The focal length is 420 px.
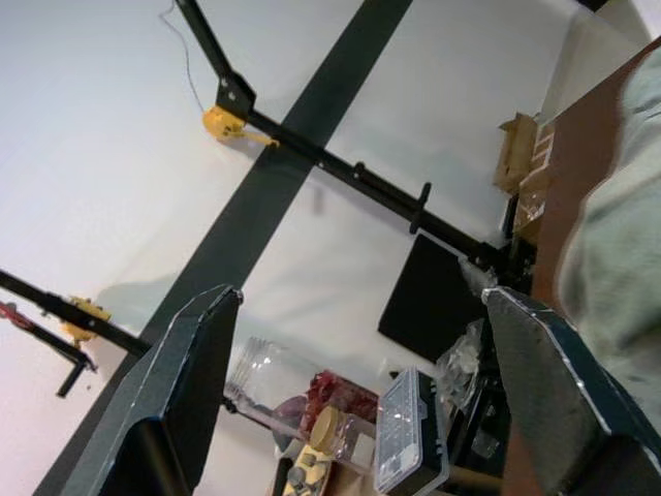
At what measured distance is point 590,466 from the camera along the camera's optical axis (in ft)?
0.23

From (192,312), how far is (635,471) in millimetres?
84

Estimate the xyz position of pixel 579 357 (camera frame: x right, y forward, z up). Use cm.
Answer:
(4.4, 7.6, -2.0)

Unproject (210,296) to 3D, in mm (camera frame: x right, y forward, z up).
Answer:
(-29, 99, -11)

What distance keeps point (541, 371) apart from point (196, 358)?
6.7 cm

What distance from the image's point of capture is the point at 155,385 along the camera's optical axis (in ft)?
0.23

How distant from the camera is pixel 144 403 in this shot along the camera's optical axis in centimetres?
6.8

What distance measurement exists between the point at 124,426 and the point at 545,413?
0.244ft

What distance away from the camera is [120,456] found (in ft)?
0.20

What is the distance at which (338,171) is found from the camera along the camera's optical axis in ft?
4.03

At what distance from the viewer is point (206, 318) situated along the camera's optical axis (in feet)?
0.29

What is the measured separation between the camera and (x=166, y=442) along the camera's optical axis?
0.221ft

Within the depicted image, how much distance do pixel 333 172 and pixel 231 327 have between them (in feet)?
3.81

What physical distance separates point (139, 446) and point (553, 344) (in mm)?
74

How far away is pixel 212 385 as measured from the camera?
0.282 ft

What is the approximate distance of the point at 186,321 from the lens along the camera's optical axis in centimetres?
8.7

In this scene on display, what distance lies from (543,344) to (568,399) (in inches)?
0.47

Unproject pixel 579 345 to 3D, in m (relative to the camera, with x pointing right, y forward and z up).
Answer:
(0.046, 0.078, -0.018)
